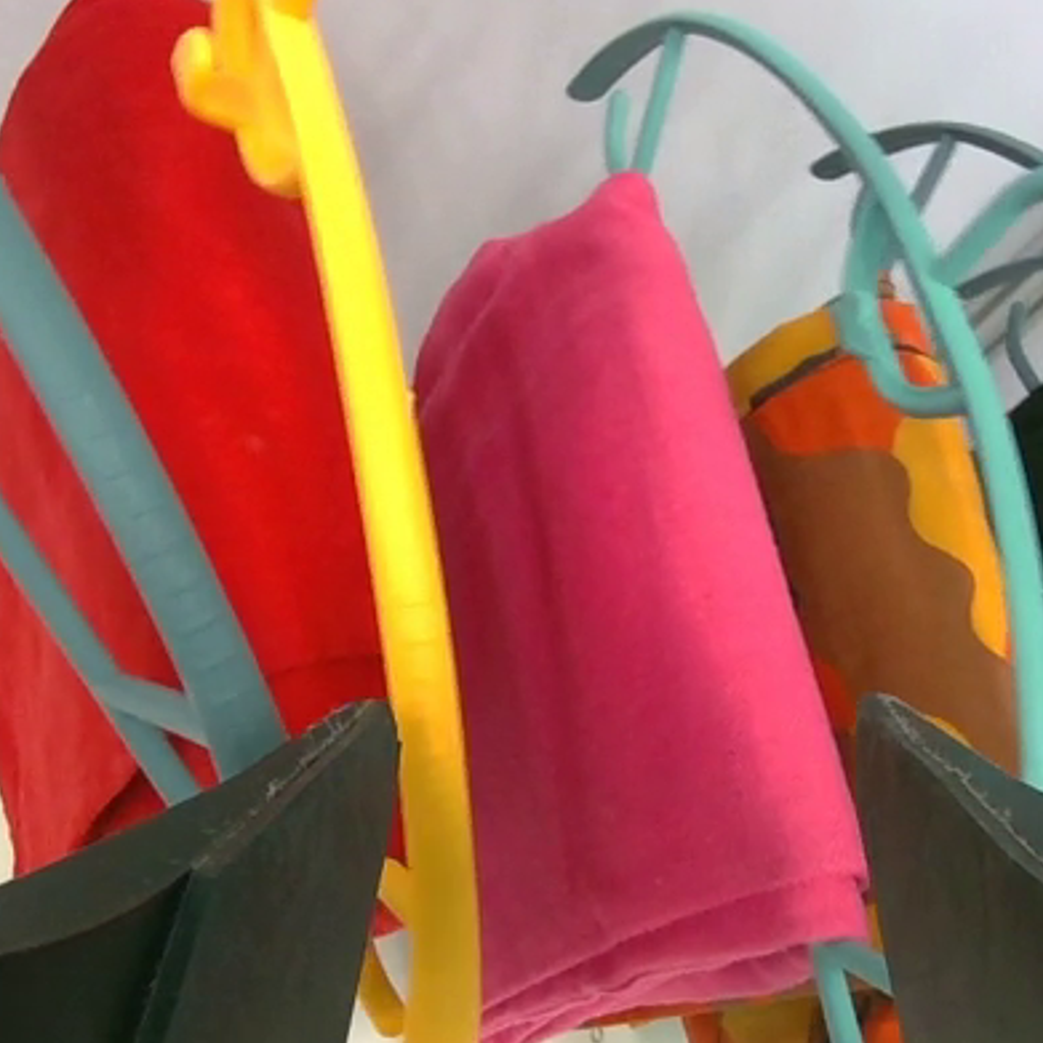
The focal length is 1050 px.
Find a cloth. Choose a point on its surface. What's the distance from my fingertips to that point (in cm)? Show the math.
Where the fingertips would meet: pixel (620, 725), depth ≈ 14.9 cm
Cloth: pixel (668, 841), depth ≈ 26.6 cm
Ahead = object depth − fingertip depth = 26.6 − 14.9 = 11.7 cm
Right of the fingertips ≈ 1.3 cm
Down from the fingertips ≈ 4.5 cm
Distance = √(ahead² + right² + down²) = √(11.7² + 1.3² + 4.5²) = 12.6 cm
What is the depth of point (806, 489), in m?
0.352
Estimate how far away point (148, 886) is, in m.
0.081
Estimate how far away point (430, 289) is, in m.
0.587
